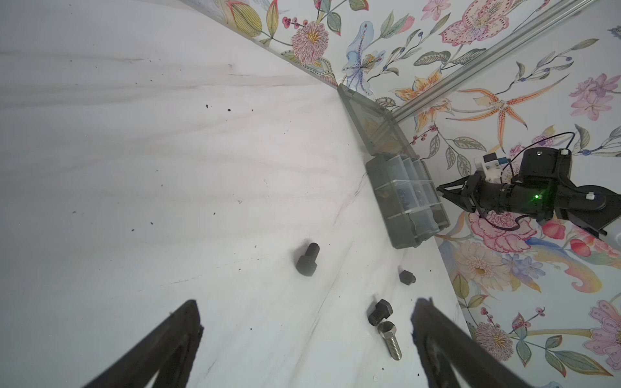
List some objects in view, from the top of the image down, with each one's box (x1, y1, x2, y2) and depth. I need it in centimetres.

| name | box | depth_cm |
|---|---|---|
| black bolt | [296, 243, 320, 276] | 26.9 |
| black bolt | [399, 270, 416, 285] | 43.5 |
| black bolt | [368, 299, 393, 326] | 34.1 |
| silver metal bolt | [378, 321, 402, 361] | 33.3 |

